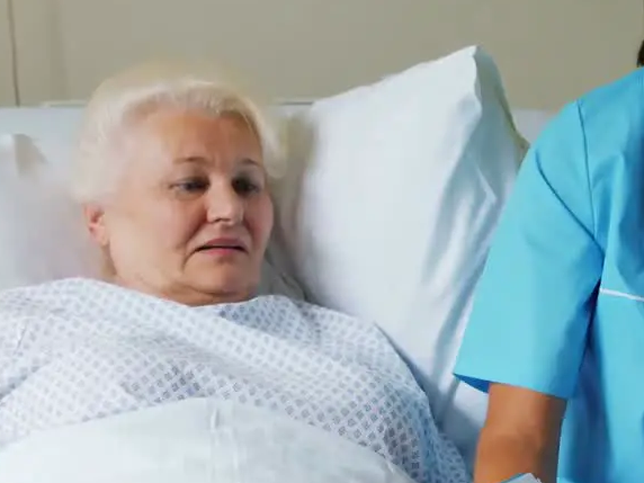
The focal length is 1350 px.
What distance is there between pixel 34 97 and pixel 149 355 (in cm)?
95

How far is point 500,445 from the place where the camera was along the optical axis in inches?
52.7

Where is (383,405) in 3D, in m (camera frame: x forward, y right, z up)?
(1.51, 0.07, -0.18)

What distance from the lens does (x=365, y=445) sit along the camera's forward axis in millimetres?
1475

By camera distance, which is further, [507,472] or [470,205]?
[470,205]

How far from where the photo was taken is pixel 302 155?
1.85 metres

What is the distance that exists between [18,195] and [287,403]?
557mm

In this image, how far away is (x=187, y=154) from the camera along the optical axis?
5.59 ft

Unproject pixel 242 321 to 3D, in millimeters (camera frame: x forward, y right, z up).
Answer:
(1636, -96, -97)

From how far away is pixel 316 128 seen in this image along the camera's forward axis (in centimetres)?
185

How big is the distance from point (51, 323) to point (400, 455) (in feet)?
1.42

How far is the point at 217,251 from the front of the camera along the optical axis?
1681 mm

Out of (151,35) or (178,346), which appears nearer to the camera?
(178,346)

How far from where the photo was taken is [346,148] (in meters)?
1.81

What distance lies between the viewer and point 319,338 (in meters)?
1.67

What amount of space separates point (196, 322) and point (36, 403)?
220 mm

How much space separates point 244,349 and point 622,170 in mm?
501

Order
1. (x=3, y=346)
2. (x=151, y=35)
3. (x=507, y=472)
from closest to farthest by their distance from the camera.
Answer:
(x=507, y=472), (x=3, y=346), (x=151, y=35)

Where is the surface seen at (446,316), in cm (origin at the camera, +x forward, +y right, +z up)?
(168, 16, -9)

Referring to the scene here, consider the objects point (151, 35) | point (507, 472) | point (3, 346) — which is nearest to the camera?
point (507, 472)

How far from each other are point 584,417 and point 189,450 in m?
0.41

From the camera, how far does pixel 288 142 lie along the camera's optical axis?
1862mm

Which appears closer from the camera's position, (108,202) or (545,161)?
(545,161)
